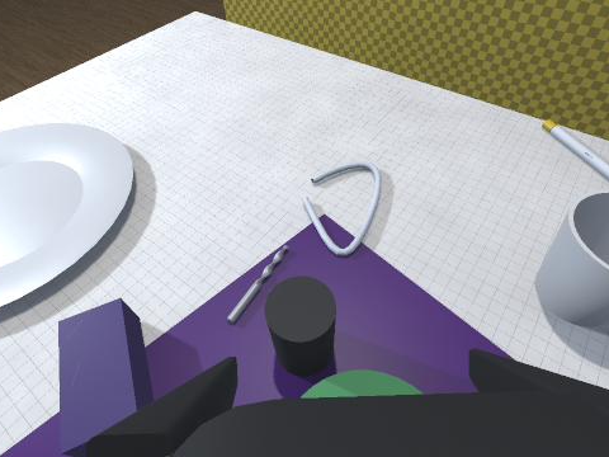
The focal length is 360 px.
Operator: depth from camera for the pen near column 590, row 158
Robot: 372 millimeters from the camera.
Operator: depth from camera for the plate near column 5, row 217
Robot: 357 millimeters from the camera.
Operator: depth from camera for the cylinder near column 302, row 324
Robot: 208 millimeters from the camera.
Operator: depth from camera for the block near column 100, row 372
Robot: 226 millimeters from the camera.
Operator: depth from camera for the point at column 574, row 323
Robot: 269 millimeters from the camera.
